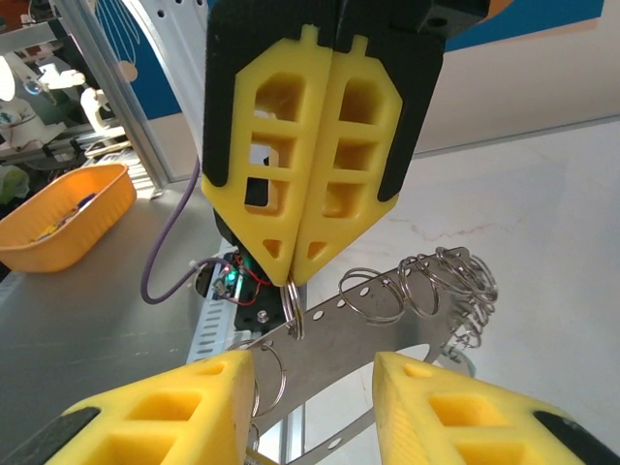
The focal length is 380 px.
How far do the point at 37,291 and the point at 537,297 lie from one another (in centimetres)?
65.4

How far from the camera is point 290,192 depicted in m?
0.092

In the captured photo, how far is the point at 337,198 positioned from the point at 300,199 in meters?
0.015

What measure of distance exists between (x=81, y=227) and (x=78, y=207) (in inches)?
6.38

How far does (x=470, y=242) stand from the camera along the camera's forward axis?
445mm

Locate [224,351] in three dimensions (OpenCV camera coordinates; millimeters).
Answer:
(-88, 125, 400)

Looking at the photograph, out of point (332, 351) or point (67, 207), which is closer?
point (332, 351)

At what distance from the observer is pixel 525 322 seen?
1.147ft

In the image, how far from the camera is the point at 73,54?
0.983 m

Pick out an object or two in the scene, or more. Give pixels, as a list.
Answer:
- thin grey metal keyring (292,314)

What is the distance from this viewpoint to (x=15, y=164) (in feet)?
3.661

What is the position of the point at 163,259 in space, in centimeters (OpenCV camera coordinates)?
(-21.1, 3.9, 55.4)

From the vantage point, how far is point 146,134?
69.4 cm

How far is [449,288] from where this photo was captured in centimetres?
14.3

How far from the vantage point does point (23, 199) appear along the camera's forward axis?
2.865 meters

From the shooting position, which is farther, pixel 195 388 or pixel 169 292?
pixel 169 292

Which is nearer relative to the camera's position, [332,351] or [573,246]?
[332,351]

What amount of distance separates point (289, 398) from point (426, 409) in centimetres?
7.4
